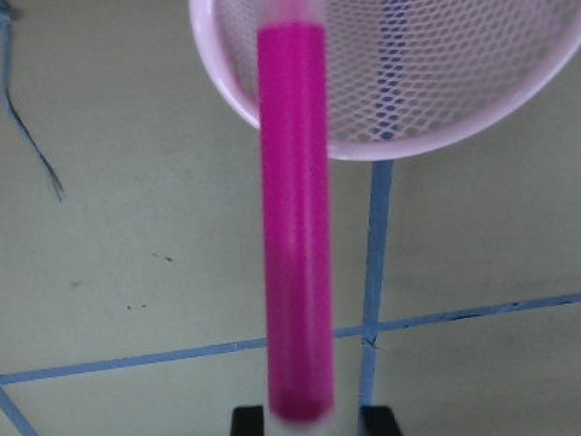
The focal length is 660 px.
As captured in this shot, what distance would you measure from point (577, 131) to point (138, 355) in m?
0.275

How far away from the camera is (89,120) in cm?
27.0

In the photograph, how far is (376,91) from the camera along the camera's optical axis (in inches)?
7.14

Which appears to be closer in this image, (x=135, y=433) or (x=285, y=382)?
(x=285, y=382)

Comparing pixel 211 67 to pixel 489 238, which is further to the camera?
pixel 489 238

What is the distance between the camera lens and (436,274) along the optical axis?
1.265ft

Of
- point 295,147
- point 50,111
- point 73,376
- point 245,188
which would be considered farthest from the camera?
point 73,376

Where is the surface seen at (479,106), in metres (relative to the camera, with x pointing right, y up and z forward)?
(0.047, 0.028, 0.167)

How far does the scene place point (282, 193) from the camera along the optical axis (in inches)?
5.33

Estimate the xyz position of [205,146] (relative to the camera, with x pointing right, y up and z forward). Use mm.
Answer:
(-37, 32, 289)

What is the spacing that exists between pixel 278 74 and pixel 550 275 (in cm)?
31.9

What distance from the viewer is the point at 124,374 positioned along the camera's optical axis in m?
0.419

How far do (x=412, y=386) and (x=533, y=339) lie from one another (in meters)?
0.090

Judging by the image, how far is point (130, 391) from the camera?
0.437 m

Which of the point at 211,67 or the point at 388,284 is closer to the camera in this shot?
the point at 211,67

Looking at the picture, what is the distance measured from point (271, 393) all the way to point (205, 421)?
0.360 m

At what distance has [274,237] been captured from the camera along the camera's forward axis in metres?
0.137

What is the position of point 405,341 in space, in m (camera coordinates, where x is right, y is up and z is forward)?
(0.075, -0.080, 0.437)

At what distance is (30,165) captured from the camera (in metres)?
0.283

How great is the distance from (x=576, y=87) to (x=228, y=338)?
0.237m

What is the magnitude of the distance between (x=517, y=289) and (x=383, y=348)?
93 mm

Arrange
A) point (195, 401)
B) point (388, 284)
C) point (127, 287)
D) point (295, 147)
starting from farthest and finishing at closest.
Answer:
point (195, 401)
point (388, 284)
point (127, 287)
point (295, 147)

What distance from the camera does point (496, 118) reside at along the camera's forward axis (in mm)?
165
